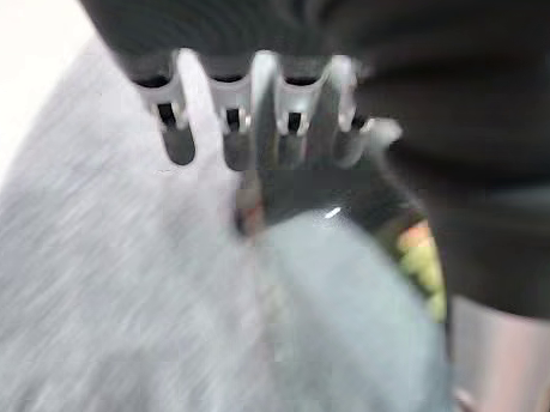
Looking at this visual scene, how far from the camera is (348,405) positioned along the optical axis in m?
0.622

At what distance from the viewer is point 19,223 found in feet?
1.920

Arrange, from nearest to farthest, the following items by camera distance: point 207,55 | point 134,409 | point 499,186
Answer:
point 499,186
point 207,55
point 134,409

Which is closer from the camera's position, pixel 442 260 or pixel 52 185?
pixel 442 260

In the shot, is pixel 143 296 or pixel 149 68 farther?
pixel 143 296

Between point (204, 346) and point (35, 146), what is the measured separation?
1.495 feet

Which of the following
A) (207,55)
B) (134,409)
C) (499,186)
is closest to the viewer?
(499,186)

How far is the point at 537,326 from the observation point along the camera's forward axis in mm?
72

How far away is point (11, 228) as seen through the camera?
57.7 cm

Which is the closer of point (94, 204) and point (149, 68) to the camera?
point (149, 68)

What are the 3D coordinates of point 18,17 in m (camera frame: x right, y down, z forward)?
(-0.515, -0.376, 0.779)

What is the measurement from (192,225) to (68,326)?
0.259 metres

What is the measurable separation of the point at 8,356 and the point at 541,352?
62.5 centimetres

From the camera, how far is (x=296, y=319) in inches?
26.29

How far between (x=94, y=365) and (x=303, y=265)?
40.3 centimetres

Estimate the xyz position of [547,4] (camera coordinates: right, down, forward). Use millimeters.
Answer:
(26, -19, 39)

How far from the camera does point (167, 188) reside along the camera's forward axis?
2.296 ft

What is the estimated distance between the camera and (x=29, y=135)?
2.171 ft

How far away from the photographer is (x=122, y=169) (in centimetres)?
68.8

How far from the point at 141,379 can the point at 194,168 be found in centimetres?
39.8

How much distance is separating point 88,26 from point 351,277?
2.503 ft

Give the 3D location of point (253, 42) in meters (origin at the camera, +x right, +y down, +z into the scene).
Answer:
(-0.004, -0.028, 0.069)

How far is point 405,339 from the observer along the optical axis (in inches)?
28.60
